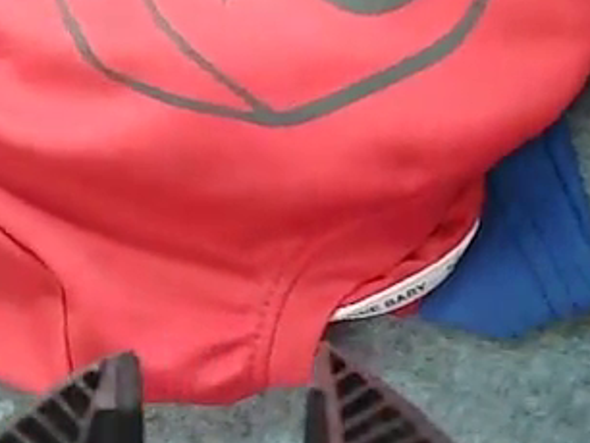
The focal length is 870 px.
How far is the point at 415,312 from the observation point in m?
0.262

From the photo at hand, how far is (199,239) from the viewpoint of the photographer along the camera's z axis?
0.234 metres

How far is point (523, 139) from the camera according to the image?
0.221 meters

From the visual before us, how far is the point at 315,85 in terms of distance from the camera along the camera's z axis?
0.213 metres

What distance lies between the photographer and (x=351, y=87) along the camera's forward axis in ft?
0.703

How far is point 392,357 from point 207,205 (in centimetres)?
8.2

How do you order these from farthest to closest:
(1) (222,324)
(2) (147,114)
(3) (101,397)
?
1. (1) (222,324)
2. (2) (147,114)
3. (3) (101,397)

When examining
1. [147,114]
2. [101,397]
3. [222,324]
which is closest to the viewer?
[101,397]

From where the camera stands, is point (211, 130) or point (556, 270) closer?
point (211, 130)

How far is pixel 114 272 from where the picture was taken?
0.238 m

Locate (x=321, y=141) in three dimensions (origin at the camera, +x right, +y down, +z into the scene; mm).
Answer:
(6, -19, 212)

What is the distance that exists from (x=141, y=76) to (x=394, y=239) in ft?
0.256

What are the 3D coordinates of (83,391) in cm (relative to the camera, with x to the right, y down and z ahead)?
(-3.0, 2.4, 12.0)

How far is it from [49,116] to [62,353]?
0.074 metres

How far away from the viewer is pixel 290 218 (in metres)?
0.223

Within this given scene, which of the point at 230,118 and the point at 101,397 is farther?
the point at 230,118

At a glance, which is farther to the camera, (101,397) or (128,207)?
(128,207)

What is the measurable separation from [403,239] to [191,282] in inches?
2.32

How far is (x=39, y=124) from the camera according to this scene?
0.708 feet

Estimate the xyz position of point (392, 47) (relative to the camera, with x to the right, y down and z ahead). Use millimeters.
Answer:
(23, -43, 218)

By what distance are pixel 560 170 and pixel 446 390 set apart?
0.072 m

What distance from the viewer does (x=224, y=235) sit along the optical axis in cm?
23.2
